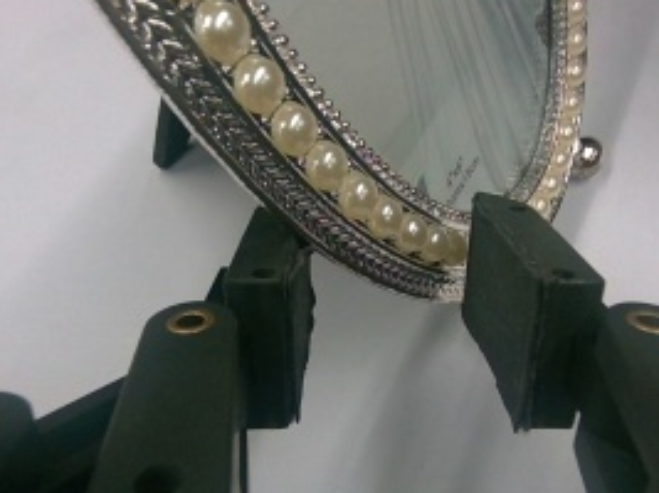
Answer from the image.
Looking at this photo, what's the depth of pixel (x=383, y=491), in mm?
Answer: approximately 125 millimetres
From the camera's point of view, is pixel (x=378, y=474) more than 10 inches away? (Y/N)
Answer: N
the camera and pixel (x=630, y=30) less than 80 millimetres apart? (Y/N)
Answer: N
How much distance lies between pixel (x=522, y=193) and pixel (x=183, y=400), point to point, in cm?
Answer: approximately 8.9 centimetres
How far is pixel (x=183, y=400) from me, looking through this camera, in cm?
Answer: approximately 6.1 centimetres
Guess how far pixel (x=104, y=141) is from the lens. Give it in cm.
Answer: approximately 20.7 centimetres
